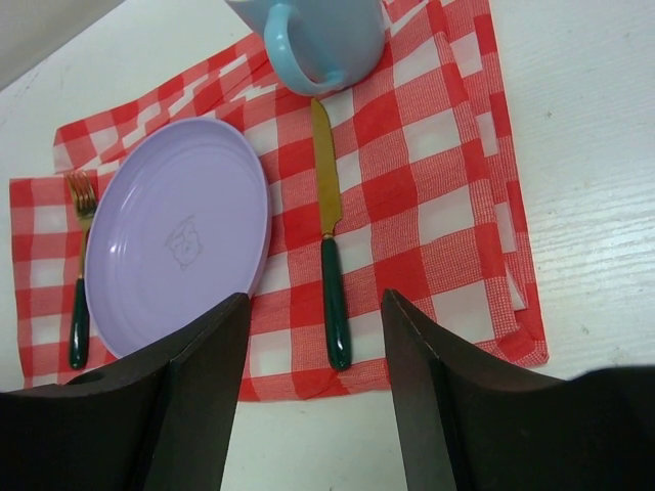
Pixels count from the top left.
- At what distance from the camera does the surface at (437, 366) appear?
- 7.9 centimetres from the camera.
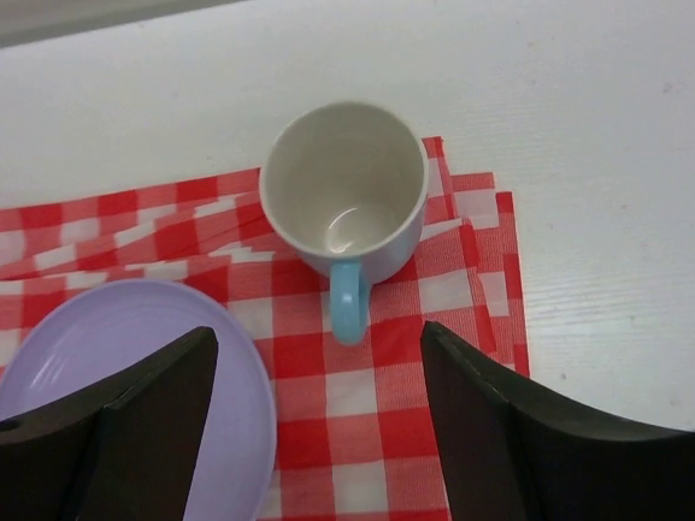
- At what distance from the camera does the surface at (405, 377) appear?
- 28.3 centimetres from the camera.
